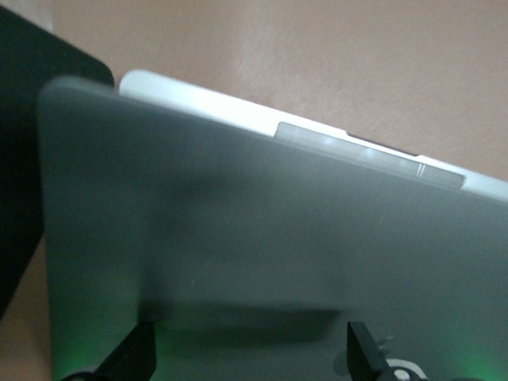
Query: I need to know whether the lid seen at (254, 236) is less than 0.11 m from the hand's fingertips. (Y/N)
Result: Y
